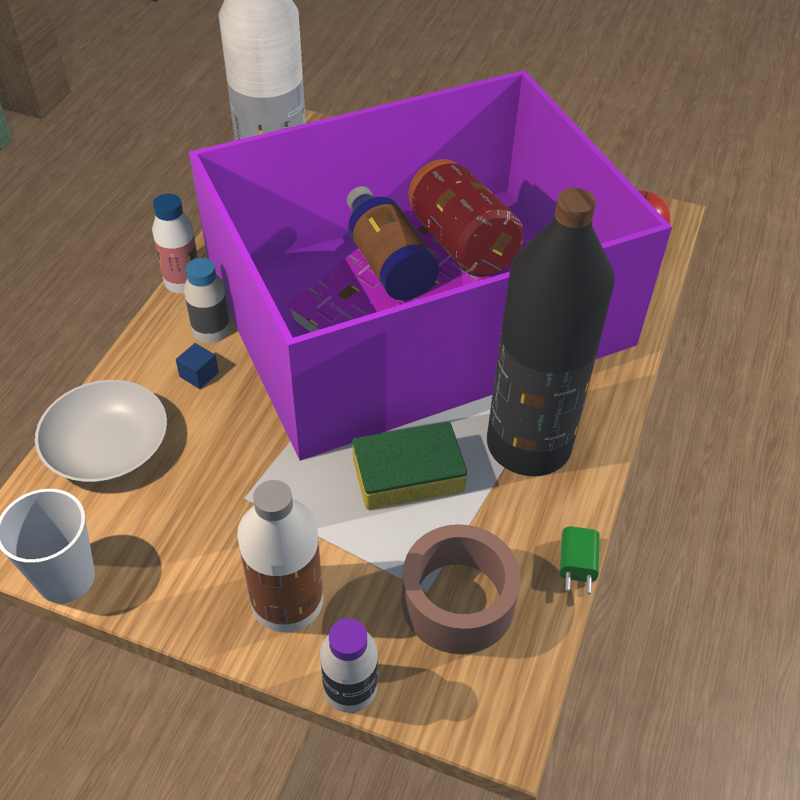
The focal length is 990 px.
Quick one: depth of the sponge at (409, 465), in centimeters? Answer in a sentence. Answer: I'd say 95.2 centimetres.
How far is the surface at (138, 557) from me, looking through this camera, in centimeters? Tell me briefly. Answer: Depth: 92.2 centimetres.
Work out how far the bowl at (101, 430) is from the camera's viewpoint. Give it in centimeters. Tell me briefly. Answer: Roughly 101.0 centimetres.
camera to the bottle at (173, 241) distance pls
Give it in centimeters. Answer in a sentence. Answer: Its depth is about 108.5 centimetres.
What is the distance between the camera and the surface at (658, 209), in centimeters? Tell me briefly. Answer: 116.2 centimetres.
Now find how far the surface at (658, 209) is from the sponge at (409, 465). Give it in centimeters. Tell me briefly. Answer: About 46.0 centimetres, straight-line.
